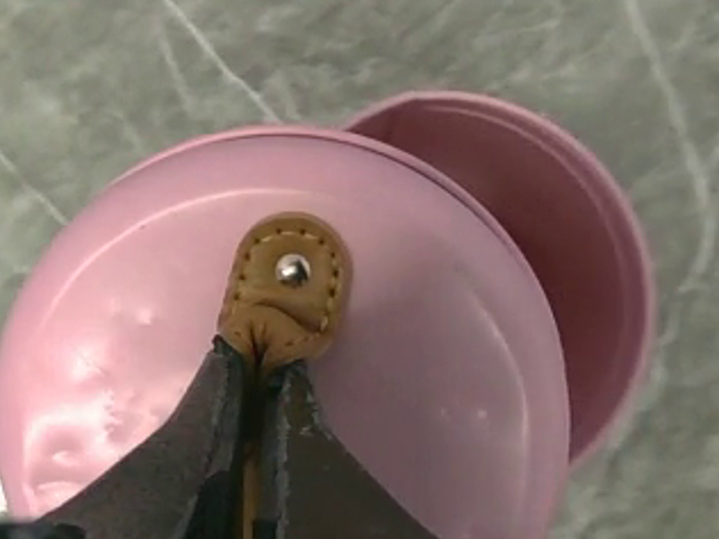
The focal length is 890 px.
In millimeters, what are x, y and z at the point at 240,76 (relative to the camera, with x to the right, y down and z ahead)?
(-52, -84, 386)

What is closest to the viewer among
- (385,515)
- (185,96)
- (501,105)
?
(385,515)

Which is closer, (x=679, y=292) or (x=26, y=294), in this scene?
(x=26, y=294)

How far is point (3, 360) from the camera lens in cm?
15.5

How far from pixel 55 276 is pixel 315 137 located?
5.2 cm

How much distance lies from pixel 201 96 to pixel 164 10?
42 mm

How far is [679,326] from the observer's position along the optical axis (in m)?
0.390

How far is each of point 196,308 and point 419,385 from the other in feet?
0.133

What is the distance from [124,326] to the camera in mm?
151

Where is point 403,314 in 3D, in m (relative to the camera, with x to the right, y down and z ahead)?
(0.007, 0.008, 0.154)

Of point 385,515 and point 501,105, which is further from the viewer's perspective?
point 501,105

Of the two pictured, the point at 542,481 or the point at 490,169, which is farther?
the point at 490,169

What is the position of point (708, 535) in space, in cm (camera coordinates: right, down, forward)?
(14.7, 11.3, 38.6)

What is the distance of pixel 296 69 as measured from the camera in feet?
1.270

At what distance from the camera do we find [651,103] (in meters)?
0.395

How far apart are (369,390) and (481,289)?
0.085 ft

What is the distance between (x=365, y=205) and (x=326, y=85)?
9.65 inches

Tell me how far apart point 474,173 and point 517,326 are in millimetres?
95

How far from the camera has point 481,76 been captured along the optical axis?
39.2cm

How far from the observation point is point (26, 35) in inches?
15.01

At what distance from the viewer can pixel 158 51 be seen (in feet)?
1.260

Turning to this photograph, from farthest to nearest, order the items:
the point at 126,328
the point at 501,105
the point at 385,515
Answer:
the point at 501,105, the point at 126,328, the point at 385,515

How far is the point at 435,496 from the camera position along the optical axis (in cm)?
15.7
